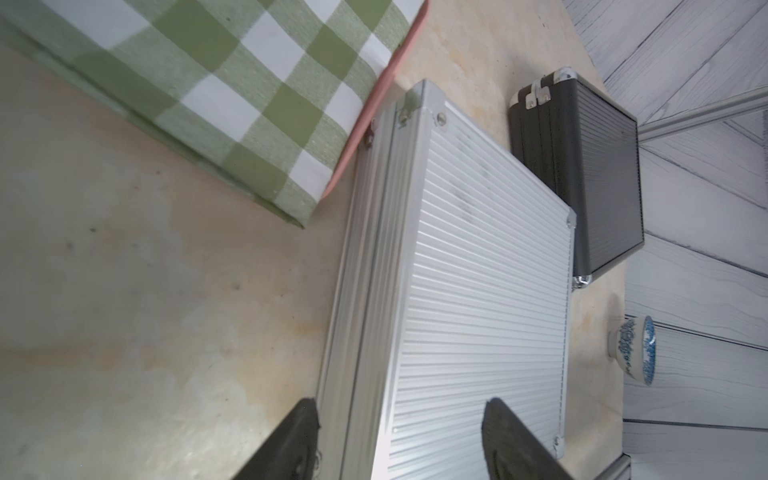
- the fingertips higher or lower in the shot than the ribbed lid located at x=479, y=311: lower
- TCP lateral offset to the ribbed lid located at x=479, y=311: right 5.0 cm
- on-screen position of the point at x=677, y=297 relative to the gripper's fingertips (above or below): above
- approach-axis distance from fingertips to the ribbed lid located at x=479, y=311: 6.4 cm
